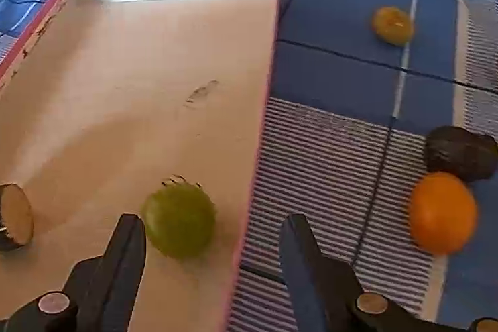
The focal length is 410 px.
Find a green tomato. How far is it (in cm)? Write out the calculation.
Pixel: (177, 213)
Edge pixels: (156, 191), (204, 249)
Apparent span = sqrt((204 - 156)^2 + (249 - 191)^2) = 75 px
Real span ≈ 3.3 cm
Depth = focal length * real span / apparent span = 410 * 3.3 / 75 = 18.0 cm
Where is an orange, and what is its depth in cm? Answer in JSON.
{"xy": [442, 216], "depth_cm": 15.5}
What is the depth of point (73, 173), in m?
0.230
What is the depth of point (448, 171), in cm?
16.9
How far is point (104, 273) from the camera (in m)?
0.088
